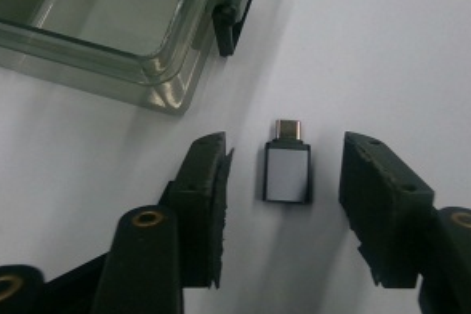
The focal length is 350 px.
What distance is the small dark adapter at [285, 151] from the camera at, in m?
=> 0.111
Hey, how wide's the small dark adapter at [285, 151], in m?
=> 0.014
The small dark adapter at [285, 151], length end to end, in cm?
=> 2.8
